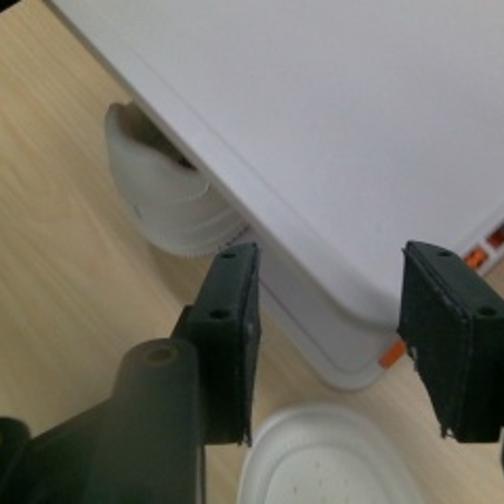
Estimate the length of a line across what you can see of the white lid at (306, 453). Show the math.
Physical size ≈ 7.6 cm
Edges: (248, 453), (397, 453)
Apparent size = 397 - 248 = 149 px
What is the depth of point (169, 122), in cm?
15.3
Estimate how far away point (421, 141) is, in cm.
14.4
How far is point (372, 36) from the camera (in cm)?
16.5
